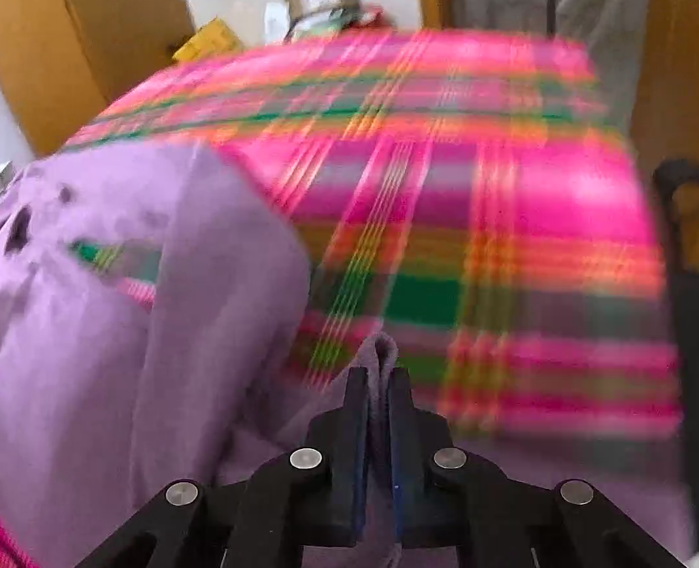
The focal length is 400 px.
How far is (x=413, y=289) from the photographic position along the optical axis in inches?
7.75

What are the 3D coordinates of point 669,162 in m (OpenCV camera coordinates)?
(0.440, -0.168, 0.409)

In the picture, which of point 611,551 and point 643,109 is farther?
point 643,109

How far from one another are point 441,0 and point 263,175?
1.215m

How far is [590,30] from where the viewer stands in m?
1.115

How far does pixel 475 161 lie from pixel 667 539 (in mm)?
244

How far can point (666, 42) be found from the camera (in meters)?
0.768

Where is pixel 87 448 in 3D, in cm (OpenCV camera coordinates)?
(-13.3, 8.2, 16.0)

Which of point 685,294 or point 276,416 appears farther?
point 685,294

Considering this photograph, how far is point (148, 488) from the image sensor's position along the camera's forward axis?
136 millimetres

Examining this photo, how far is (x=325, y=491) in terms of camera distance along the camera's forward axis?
72 mm

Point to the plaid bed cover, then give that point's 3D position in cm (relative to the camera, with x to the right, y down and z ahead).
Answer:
[483, 230], at (7.3, -2.9, 21.2)

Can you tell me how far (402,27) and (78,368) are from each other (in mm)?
1375

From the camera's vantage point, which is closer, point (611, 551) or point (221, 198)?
point (611, 551)

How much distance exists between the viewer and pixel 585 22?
3.607 feet

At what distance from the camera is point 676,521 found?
9.4cm

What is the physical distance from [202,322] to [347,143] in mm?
192

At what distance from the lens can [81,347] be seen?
0.205 meters
